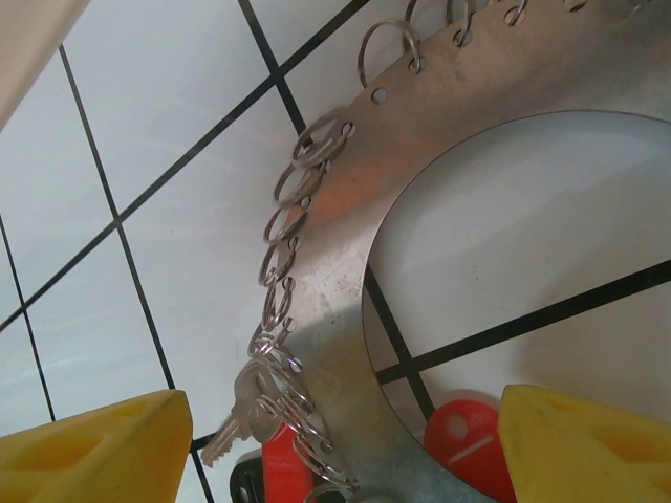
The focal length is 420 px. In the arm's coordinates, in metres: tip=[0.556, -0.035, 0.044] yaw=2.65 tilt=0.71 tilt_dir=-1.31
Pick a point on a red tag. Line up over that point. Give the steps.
Red tag: pixel (459, 435)
Spot straight below the gripper: (379, 387)
Offset right in the image ≈ 0.018 m
Offset up in the image ≈ -0.013 m
Image right, in the arm's axes = (cos(yaw), sin(yaw)) = (cos(2.65), sin(2.65)) = (-0.882, 0.472)
Image up, in the arm's axes = (-sin(yaw), cos(yaw)) = (-0.472, -0.882)
Move = offset right × image right + offset up × image up = 0.018 × (-0.882, 0.472) + (-0.013) × (-0.472, -0.882) = (-0.010, 0.020) m
New position = tip + move = (0.556, -0.035) + (-0.010, 0.020) = (0.546, -0.015) m
Length of the move = √((-0.010)² + 0.020²) = 0.022 m
Lined up already (within 0.02 m)? 0.022 ≥ 0.02, so no
